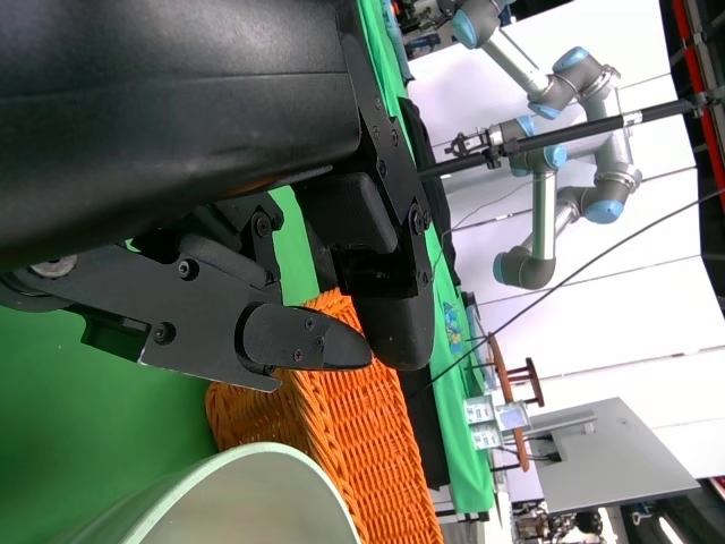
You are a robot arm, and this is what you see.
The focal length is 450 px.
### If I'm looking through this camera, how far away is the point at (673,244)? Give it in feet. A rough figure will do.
around 6 ft

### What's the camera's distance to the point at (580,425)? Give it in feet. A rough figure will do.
around 5 ft

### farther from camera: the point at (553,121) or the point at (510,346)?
the point at (510,346)

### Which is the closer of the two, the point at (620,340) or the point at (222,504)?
the point at (222,504)

